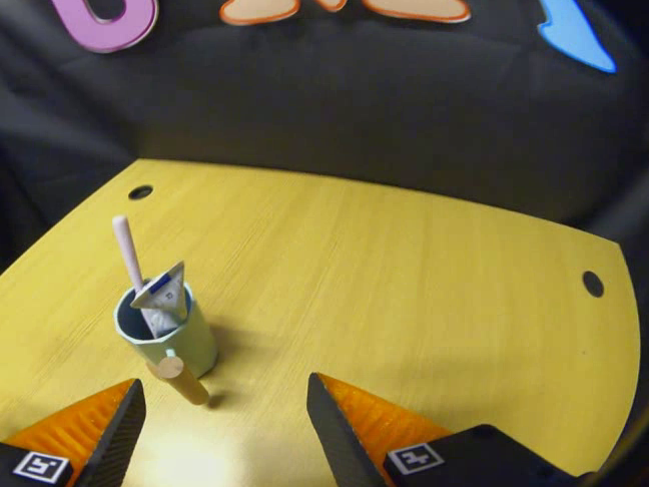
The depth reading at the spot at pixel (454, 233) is 52.1cm.
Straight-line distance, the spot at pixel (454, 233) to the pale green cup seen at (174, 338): 46.0cm.
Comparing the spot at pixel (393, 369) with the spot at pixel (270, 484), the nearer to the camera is the spot at pixel (270, 484).
